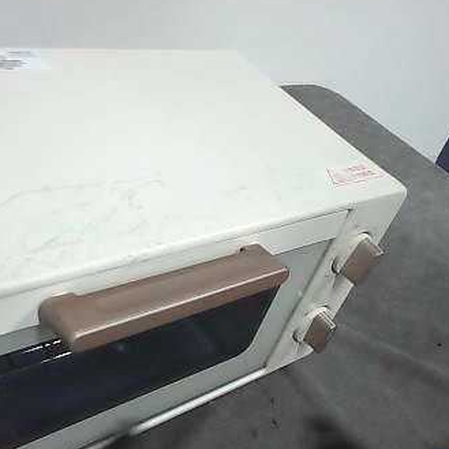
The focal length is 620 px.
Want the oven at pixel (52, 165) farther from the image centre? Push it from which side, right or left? Right.
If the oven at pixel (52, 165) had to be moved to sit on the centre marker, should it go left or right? Right.
